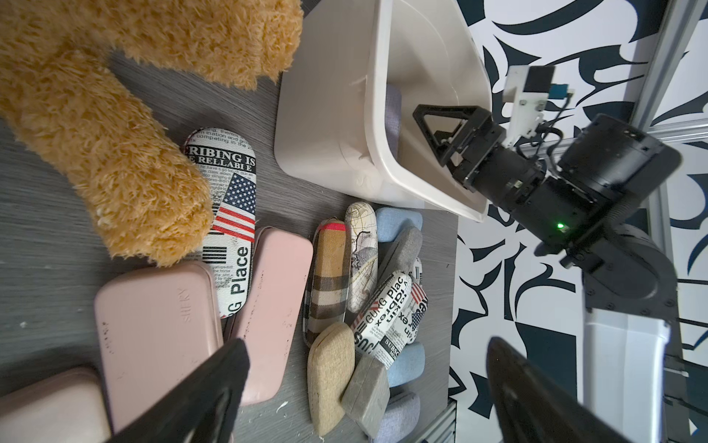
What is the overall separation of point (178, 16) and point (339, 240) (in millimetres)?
245

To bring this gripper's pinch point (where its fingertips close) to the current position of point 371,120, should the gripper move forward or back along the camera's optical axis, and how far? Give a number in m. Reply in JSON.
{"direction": "forward", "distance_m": 0.073}

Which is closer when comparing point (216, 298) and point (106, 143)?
point (106, 143)

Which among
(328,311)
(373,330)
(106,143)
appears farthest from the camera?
(373,330)

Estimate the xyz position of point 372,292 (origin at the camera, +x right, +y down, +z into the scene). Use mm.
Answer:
(19, 117, 391)

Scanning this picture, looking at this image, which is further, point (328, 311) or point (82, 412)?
point (328, 311)

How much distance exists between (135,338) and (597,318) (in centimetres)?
40.9

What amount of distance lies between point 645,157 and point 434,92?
269 mm

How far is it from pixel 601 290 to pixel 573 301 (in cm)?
57.5

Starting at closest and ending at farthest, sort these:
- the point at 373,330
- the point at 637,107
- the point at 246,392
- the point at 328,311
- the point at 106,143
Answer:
the point at 106,143
the point at 246,392
the point at 328,311
the point at 373,330
the point at 637,107

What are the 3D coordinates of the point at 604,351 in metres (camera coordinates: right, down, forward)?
(0.252, 0.134, 0.254)

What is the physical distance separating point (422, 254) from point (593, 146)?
42.9cm

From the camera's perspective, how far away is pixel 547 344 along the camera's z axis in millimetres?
680

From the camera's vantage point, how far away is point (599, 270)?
0.223 m

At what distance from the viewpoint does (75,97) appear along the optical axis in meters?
0.135

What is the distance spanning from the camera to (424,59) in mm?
348

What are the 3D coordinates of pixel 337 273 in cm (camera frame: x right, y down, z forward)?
(-2.9, 7.4, 32.3)

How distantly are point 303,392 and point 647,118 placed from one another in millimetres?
855

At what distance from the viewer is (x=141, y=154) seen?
154 mm

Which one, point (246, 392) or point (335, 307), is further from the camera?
point (335, 307)

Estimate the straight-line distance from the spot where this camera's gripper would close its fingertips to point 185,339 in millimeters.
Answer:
165

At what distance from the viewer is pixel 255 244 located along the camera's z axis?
0.265 m

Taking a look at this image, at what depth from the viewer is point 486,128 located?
0.847 ft

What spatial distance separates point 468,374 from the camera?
0.783 meters

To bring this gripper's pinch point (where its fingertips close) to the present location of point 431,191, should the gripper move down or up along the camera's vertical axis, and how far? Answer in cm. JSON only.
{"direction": "up", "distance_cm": 6.9}

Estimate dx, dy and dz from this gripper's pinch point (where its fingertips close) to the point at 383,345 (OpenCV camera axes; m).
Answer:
(0.038, 0.152, 0.310)

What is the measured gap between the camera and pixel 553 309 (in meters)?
0.687
